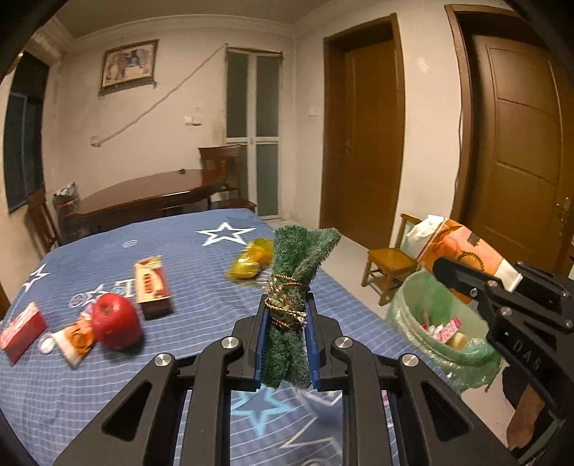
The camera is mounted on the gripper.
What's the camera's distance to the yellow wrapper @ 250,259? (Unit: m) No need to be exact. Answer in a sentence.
The distance from the camera to the yellow wrapper @ 250,259 comes out to 0.36 meters.

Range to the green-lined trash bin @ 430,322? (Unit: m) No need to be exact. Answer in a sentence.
The camera sees the green-lined trash bin @ 430,322 at a depth of 0.41 meters.

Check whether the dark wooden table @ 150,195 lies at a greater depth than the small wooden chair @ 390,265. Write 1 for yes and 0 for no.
0

